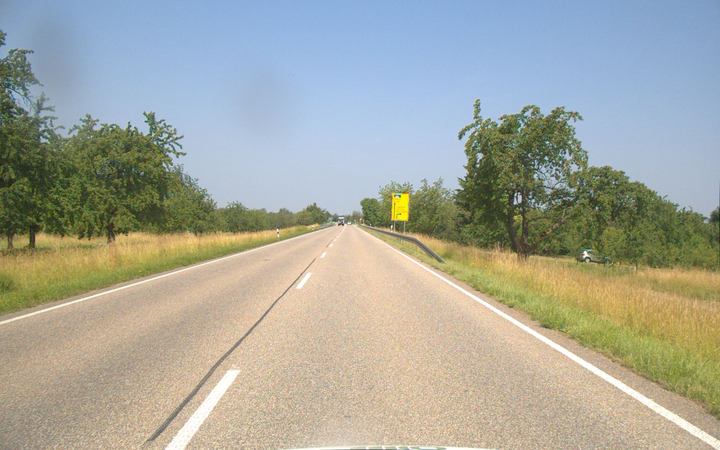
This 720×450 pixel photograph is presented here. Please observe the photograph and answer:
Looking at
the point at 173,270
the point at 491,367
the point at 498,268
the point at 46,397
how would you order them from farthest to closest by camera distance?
the point at 498,268, the point at 173,270, the point at 491,367, the point at 46,397

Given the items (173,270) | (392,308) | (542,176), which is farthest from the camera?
(542,176)

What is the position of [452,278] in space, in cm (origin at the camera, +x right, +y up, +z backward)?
(243, -152, -1702)

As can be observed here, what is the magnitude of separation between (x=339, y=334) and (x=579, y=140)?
65.3 ft

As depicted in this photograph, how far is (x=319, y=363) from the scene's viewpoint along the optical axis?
6.57 m

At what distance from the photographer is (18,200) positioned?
27081 millimetres

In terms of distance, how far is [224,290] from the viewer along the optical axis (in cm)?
1309

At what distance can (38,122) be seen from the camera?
95.8 ft

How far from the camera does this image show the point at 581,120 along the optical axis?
24119mm

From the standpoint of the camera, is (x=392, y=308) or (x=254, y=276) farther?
(x=254, y=276)

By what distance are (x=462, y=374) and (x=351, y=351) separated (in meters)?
1.53

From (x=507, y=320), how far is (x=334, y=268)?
10.4 m

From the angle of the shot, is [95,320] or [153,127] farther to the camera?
[153,127]

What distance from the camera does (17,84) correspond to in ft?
95.0

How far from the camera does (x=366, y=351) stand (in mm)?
7245

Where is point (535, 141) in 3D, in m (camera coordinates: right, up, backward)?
(7.01, 3.15, -25.06)

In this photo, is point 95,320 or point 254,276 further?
point 254,276

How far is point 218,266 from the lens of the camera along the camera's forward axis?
65.7 ft

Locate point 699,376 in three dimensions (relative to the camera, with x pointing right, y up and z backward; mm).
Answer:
(3257, -1440, -5910)

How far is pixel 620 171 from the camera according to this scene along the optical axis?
94.4 ft

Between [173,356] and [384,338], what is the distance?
2706mm

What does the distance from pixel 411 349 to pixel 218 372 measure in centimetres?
241

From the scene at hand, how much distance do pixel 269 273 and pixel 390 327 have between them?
914 cm
